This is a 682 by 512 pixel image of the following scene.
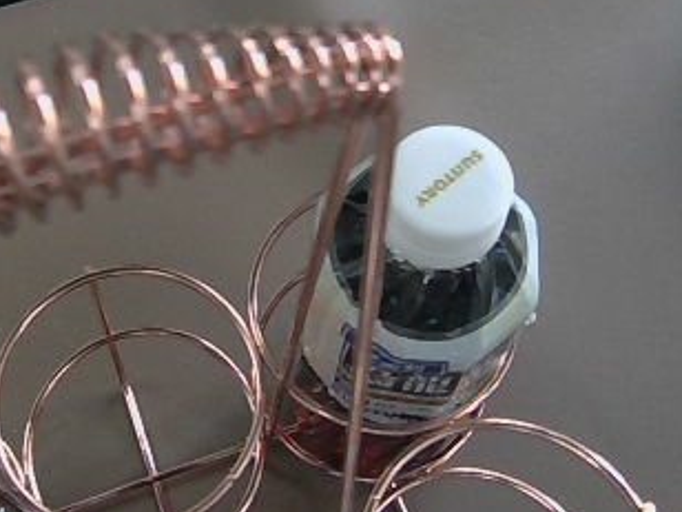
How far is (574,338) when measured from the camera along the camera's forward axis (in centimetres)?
46.4

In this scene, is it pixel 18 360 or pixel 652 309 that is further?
pixel 652 309

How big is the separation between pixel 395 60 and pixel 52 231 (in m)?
0.362

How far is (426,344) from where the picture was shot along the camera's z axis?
0.887ft

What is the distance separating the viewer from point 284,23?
52.8 cm

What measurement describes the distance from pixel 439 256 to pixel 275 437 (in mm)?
174

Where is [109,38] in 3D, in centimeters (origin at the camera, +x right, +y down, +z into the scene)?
(-11.9, -11.2, 51.7)

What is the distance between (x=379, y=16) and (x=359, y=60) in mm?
417

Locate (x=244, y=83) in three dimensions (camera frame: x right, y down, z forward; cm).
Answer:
(-1.2, -2.1, 12.3)

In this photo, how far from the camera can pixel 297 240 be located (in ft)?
1.553

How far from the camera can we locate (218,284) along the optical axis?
0.461m

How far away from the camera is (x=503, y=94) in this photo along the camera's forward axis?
1.699ft

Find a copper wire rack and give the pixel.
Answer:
[60,138]

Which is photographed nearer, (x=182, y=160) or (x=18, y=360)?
(x=182, y=160)

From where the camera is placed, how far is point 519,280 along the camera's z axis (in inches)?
10.85

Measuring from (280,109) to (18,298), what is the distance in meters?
0.354

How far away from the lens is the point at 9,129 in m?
0.115

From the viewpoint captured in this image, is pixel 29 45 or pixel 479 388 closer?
pixel 479 388
